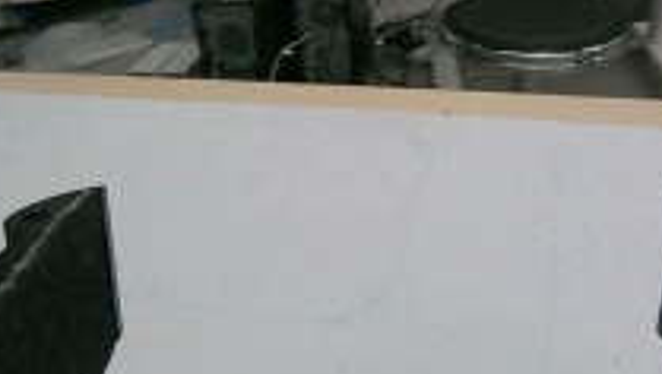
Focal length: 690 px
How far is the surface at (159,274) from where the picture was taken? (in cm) roughly 34.7 centimeters
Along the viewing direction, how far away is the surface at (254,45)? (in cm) roughly 171.4 centimeters
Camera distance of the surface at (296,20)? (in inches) roughly 73.5 inches
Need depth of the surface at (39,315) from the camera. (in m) roughly 0.078 meters
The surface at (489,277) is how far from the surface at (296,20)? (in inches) roughly 64.0 inches
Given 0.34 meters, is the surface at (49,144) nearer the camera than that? no
